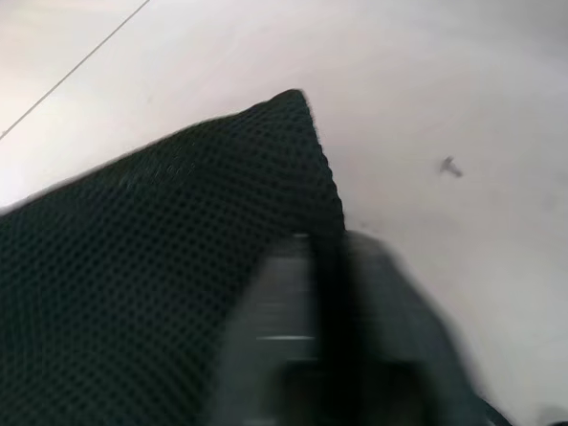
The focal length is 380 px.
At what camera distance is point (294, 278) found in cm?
7.0

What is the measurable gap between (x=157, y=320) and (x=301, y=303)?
4.9 centimetres

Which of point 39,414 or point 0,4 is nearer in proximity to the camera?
point 39,414

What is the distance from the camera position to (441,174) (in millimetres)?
115

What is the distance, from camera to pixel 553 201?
0.10 m

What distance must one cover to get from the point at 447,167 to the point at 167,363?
9.7cm

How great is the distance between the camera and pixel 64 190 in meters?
0.13

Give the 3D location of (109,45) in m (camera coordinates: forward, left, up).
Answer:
(0.221, 0.102, 0.099)

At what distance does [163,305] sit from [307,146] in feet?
0.18

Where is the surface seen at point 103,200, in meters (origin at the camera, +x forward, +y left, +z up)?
(0.119, 0.057, 0.004)

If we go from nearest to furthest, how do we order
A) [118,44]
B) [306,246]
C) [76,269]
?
1. [306,246]
2. [76,269]
3. [118,44]

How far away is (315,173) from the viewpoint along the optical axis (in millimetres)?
99

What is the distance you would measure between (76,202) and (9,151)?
104 millimetres

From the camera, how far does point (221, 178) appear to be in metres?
0.11

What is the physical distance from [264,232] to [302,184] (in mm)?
16

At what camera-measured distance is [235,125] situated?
0.11m

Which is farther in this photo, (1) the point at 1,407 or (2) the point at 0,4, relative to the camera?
(2) the point at 0,4

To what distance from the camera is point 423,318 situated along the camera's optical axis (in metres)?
0.06

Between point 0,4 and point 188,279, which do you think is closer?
point 188,279

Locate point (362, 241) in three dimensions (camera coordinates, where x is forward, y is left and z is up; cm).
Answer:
(7.8, -1.6, -0.6)

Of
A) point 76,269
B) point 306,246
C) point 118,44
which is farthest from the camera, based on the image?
point 118,44

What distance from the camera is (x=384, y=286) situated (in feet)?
0.22

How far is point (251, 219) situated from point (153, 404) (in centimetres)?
5.1
